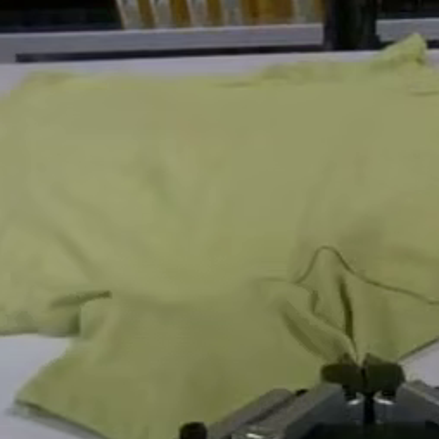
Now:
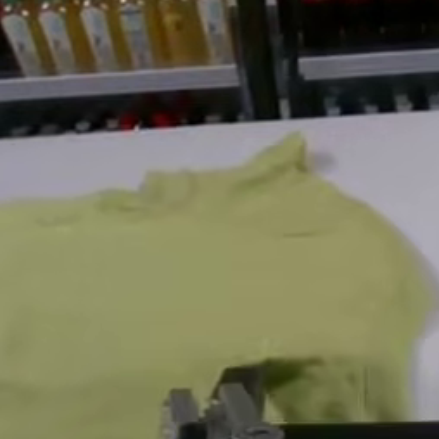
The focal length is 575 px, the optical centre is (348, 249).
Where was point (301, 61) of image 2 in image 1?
[379, 23]
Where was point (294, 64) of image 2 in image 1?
[372, 26]
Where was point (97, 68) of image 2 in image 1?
[191, 23]
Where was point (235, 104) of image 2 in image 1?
hidden
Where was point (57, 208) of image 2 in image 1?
[205, 103]
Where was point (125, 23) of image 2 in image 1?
out of view
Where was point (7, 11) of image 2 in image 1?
out of view
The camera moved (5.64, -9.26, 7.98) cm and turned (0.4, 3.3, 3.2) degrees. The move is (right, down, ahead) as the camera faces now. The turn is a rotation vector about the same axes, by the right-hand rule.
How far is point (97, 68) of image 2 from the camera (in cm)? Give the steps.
In image 1: (191, 23)
Lens distortion: small
Corrected for the turn = (191, 23) rotated by (-0.4, -3.3, -3.2) degrees = (143, 34)
Shift in x = 143 - 97 = 46 px
Pixels from centre = 143 - 348 = -205 px
Depth = (focal length * move right - pixels from centre * move ahead) / shift = (575 * 5.64 - (-205) * 7.98) / 46 = (3243 - (-1635.9)) / 46 = 4878.9 / 46 = 106.1 cm
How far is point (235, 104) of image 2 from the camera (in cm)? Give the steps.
In image 1: hidden, so can't triangulate
Estimated depth ≈ 127.5 cm
